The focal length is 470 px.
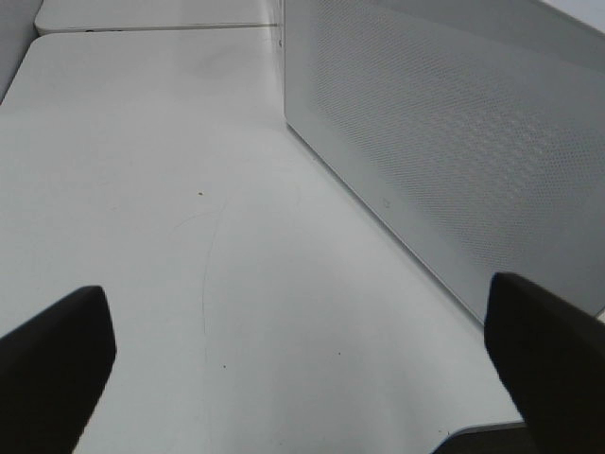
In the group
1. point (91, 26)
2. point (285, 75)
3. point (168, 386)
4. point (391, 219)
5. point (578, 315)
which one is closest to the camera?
point (578, 315)

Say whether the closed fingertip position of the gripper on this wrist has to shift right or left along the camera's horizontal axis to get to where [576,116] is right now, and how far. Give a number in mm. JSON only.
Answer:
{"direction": "right", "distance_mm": 138}

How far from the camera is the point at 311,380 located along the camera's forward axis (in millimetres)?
360

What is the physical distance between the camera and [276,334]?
38.4 cm

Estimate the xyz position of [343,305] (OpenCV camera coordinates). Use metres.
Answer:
(0.037, 0.085, 0.402)

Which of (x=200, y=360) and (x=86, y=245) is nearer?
(x=200, y=360)

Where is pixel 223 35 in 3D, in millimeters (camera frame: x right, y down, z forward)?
(-113, -250, 686)

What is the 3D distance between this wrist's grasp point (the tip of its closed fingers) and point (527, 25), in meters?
0.21

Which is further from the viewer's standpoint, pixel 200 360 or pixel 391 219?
pixel 391 219

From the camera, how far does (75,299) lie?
0.352 feet

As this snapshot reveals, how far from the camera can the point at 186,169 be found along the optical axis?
0.51m

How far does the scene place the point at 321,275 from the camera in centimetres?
42.1

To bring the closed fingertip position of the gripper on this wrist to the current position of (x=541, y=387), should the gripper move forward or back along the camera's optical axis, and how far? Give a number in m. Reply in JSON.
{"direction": "back", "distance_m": 0.021}

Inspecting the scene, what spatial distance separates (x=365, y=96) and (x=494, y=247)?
156 mm

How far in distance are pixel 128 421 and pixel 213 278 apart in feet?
0.42

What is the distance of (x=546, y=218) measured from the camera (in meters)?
0.28

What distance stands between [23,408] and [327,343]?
31.2 centimetres

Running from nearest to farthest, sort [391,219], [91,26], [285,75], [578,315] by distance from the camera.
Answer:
[578,315] < [391,219] < [285,75] < [91,26]

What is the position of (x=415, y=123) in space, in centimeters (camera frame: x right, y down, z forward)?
(8.5, -6.1, 34.6)

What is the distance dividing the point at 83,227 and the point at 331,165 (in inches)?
10.03

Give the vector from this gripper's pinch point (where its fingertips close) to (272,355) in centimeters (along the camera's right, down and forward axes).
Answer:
(-2.2, 8.7, 25.2)

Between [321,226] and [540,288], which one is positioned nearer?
[540,288]

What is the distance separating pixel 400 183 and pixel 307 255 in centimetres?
10.9

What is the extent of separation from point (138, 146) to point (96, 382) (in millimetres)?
454

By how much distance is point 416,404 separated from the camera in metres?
0.35

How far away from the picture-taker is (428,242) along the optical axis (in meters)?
0.40

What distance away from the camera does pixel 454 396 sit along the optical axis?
0.35 meters
